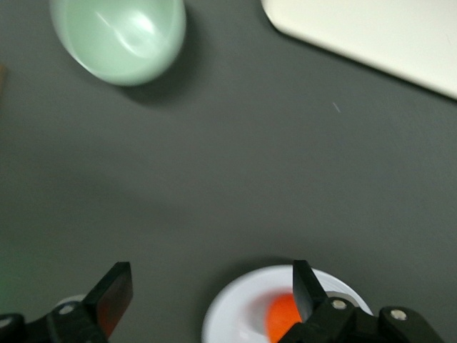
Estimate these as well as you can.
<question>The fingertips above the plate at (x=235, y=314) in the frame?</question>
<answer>Yes.</answer>
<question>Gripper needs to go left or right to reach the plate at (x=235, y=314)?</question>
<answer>Relative to the end effector, the plate at (x=235, y=314) falls on the right.</answer>
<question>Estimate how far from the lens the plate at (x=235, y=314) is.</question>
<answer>Along the camera's viewing axis, the plate at (x=235, y=314) is 0.381 metres out.</answer>
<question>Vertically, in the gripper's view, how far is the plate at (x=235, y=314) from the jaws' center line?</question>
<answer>The TCP, moving up or down in the tool frame to center on the plate at (x=235, y=314), needs to go 0.150 metres down.</answer>
